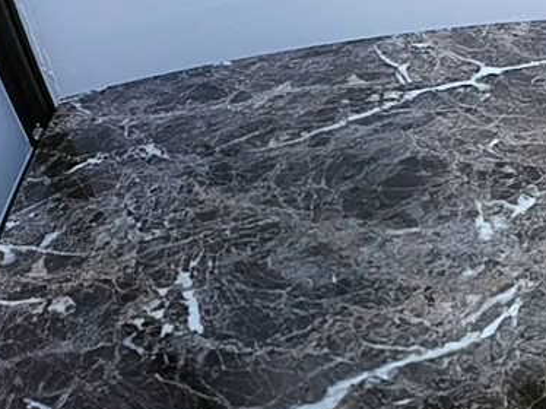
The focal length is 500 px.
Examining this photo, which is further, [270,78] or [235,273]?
[270,78]

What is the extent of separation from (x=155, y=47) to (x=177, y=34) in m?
0.024

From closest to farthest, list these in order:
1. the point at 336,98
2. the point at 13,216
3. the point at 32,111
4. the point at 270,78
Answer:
1. the point at 13,216
2. the point at 336,98
3. the point at 270,78
4. the point at 32,111

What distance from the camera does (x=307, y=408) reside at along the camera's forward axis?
0.599 ft

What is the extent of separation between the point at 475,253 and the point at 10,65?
40.2 cm

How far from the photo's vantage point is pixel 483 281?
0.211 meters

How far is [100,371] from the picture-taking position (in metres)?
0.208

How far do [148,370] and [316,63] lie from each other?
10.77 inches

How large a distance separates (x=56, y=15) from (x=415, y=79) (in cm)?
31.6

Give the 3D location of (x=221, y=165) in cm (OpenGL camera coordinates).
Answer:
(-3.2, 2.4, -30.6)

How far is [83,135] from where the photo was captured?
364 millimetres

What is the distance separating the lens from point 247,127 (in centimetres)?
33.3

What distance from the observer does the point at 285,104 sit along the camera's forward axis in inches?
13.70

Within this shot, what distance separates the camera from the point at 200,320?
22.2 centimetres

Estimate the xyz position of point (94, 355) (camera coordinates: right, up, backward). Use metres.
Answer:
(-0.083, -0.070, -0.215)

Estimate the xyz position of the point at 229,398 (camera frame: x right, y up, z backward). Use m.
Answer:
(-0.018, -0.077, -0.191)

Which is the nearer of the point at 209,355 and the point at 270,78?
the point at 209,355

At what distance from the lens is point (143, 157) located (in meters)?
0.326

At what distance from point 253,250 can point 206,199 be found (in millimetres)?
52

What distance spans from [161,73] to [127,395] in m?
0.328

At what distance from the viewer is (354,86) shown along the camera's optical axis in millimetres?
351

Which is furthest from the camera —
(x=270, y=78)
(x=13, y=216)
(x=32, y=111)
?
(x=32, y=111)

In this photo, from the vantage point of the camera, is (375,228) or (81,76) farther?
(81,76)
